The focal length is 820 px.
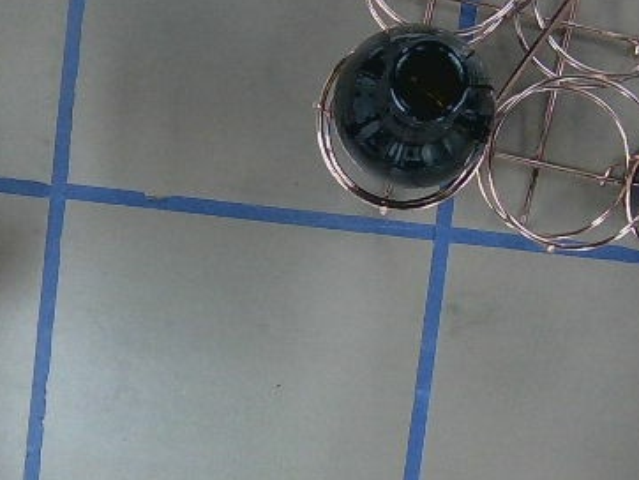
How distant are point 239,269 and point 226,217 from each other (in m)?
0.033

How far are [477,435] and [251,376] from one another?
0.149m

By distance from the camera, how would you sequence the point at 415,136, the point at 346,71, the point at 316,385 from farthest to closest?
the point at 316,385 → the point at 346,71 → the point at 415,136

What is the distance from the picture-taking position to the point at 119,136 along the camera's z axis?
1.723 feet

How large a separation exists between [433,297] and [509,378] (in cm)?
7.1

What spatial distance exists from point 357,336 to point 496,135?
6.09 inches

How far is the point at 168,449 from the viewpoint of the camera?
0.539 meters

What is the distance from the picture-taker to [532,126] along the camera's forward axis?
0.498 meters

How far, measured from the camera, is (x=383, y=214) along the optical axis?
51.3cm

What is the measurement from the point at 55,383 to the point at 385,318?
0.709 ft

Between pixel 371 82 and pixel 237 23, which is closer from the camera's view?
pixel 371 82

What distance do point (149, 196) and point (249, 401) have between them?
0.145 metres

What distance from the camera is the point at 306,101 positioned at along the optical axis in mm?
512

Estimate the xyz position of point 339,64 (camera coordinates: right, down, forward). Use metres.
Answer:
(0.013, -0.110, 0.508)

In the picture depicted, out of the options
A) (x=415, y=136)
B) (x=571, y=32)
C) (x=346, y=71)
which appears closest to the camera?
(x=415, y=136)

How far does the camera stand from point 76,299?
53.7 cm

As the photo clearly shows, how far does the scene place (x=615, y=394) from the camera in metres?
0.509

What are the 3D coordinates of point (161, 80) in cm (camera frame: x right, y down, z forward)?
(-9.8, -10.0, 52.0)

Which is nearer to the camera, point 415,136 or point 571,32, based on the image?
point 415,136

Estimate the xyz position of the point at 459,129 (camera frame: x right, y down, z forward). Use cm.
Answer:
(5.8, -4.6, 33.4)

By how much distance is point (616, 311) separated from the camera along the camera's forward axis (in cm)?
50.4

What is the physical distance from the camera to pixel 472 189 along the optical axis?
50.6 cm

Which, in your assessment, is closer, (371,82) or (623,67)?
(371,82)
